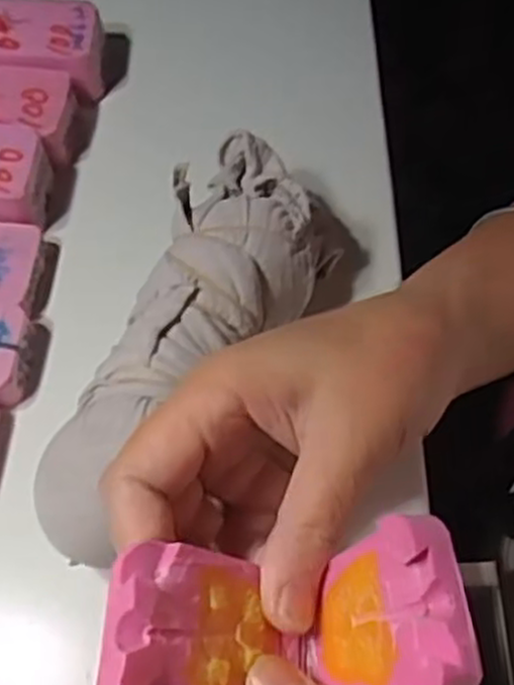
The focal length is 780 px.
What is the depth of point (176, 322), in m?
0.292
